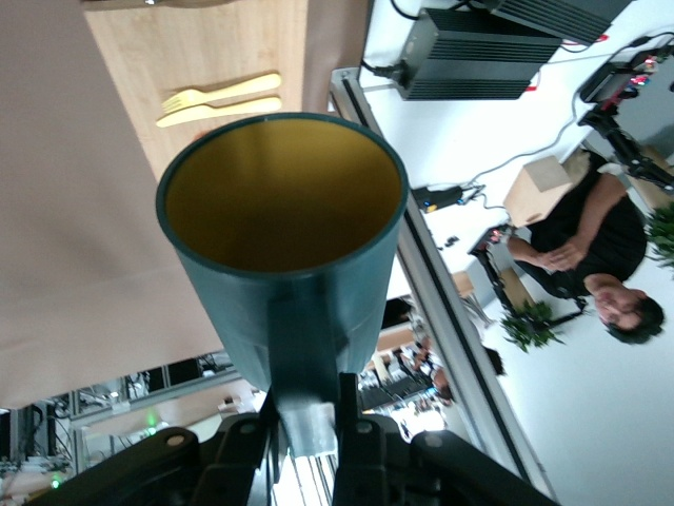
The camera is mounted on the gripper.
Question: If you stretched a string from point (507, 119) straight to point (225, 232), how long would it be (centimeters)?
Answer: ~85.8 cm

Question: Which object has the greater depth, point (282, 256) or point (367, 135)?
Answer: point (282, 256)

Question: Say whether point (6, 277) is located less than 40 cm from the camera that shot this. Write 1 for yes and 0 for no.
Answer: 0

